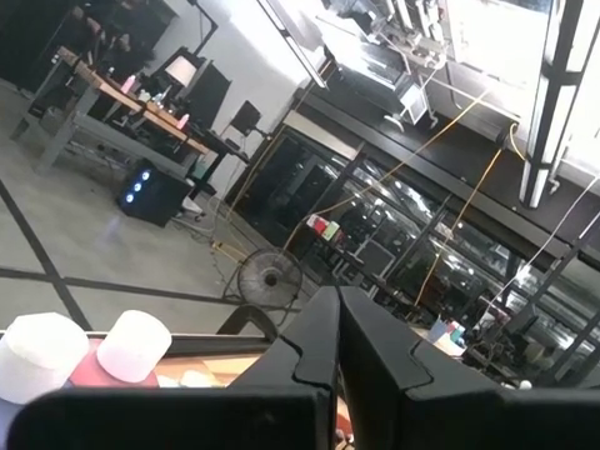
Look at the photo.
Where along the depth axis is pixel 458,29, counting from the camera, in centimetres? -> About 295.5 centimetres
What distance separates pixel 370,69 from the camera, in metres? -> About 3.862 metres
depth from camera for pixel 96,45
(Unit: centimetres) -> About 345.3 centimetres
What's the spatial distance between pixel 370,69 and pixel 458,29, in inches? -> About 40.6 inches
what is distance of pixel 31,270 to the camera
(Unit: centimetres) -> About 191.0 centimetres
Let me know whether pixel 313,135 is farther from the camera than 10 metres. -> No
